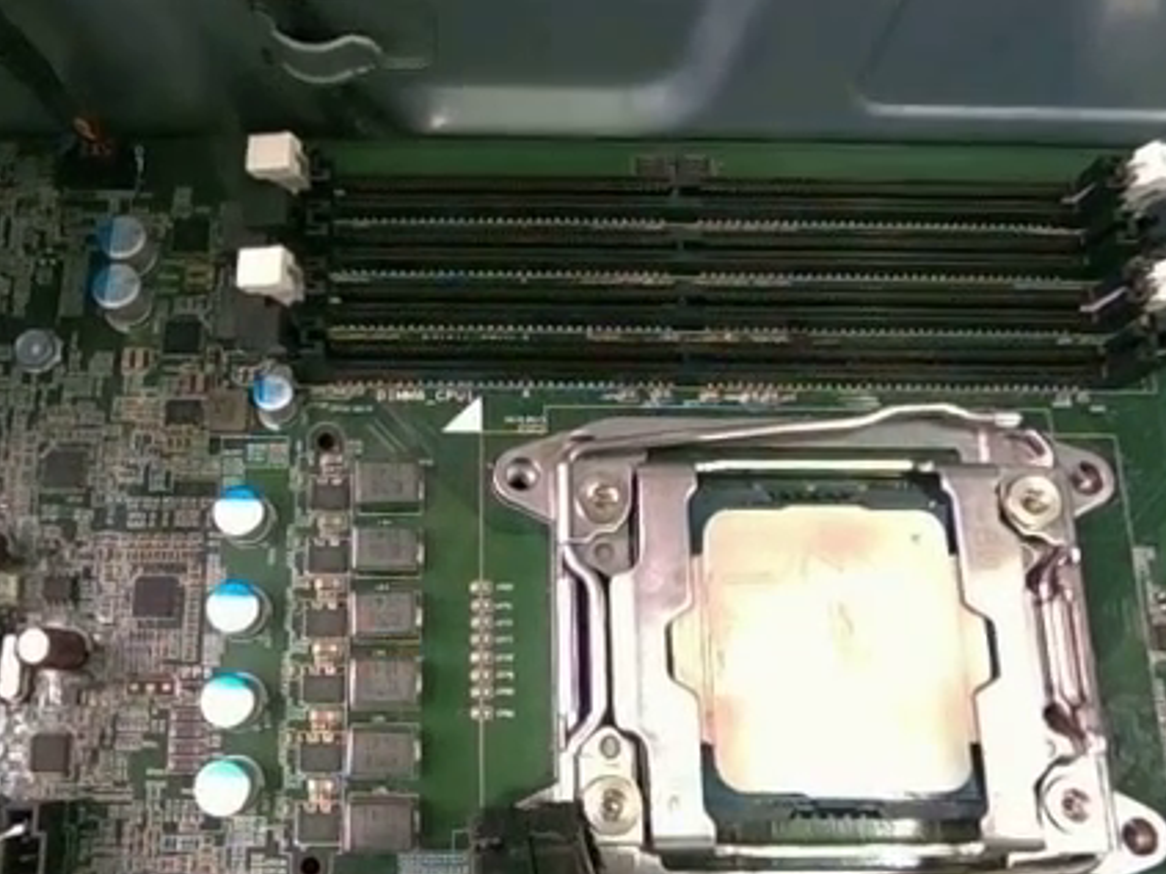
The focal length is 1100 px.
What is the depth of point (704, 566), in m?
0.169
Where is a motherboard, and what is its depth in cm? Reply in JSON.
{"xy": [301, 585], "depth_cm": 17.5}
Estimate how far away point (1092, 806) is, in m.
0.161
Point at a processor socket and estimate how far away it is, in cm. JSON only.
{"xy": [828, 690], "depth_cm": 16.4}
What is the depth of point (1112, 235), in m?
0.182
